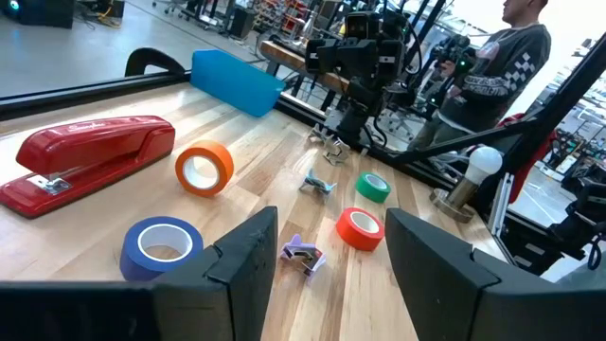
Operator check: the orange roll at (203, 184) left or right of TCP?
Left.
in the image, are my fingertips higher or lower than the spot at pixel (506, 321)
Higher.
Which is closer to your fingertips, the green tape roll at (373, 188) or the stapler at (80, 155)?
The stapler.
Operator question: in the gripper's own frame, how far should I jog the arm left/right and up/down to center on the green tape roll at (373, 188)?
Right: 10.9 cm, down: 15.4 cm.
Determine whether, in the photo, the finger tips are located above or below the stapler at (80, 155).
Below.
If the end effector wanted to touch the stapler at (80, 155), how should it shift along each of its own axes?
Left: 21.0 cm, down: 2.2 cm, forward: 16.1 cm.
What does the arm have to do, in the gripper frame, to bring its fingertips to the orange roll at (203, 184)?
Left: 13.3 cm, down: 8.2 cm, forward: 24.3 cm.
